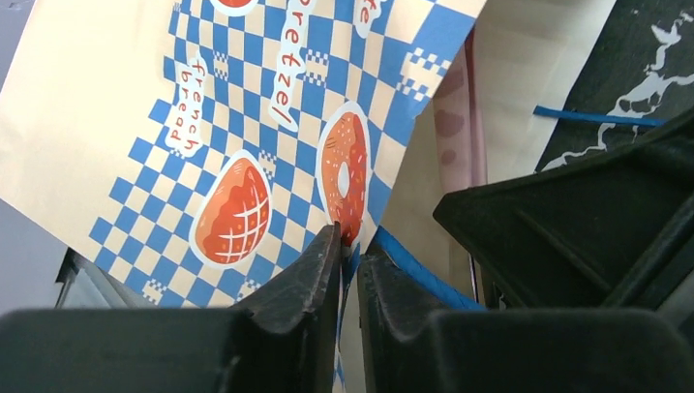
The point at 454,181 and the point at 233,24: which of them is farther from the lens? The point at 454,181.
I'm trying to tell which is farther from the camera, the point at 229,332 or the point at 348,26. The point at 348,26.
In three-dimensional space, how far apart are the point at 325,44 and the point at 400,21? 4 cm.
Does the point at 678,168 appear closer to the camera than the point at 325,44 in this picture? Yes.
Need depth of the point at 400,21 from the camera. 11 cm.
